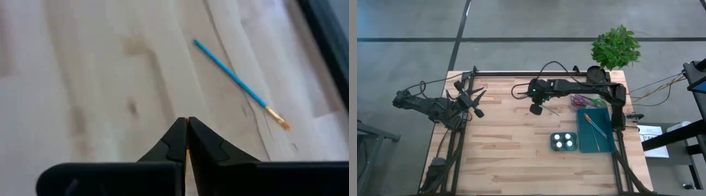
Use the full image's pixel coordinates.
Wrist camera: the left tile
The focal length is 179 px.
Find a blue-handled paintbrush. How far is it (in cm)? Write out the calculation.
Pixel: (231, 76)
Opposite edges: (194, 39), (289, 129)
Size in pixels = √((289 − 194)² + (129 − 39)²) = 131 px
True size ≈ 18.2 cm
Depth = focal length × true size ÷ size in pixels = 179 × 18.2 ÷ 131 = 24.9 cm
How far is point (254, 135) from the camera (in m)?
0.237
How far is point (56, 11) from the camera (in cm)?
25.3
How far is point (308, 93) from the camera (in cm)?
25.4
